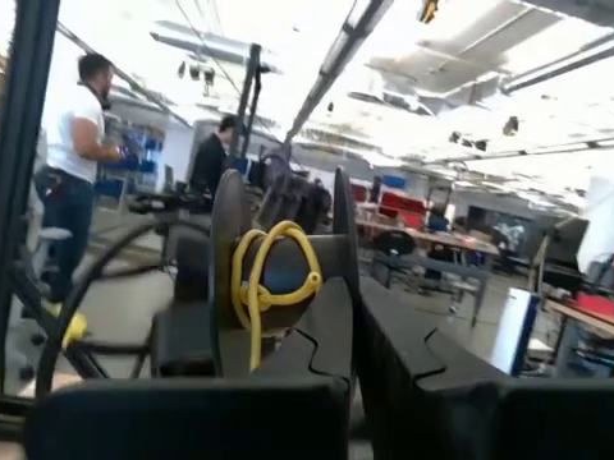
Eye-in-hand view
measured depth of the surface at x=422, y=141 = 5.6 m
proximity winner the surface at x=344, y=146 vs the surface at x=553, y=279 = the surface at x=553, y=279
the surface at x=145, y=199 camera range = 2.1 m
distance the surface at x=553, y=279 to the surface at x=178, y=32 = 5.0 m
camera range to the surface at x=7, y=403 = 0.6 m
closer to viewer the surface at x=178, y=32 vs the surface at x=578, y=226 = the surface at x=578, y=226
